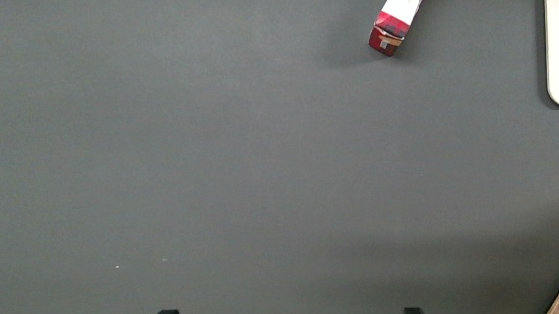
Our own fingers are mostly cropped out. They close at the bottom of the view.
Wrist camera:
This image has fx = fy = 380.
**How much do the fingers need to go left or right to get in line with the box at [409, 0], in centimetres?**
Around 12.3 centimetres to the right.

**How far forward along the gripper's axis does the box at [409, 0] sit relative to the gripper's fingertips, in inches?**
Roughly 12.9 inches ahead of the tips.

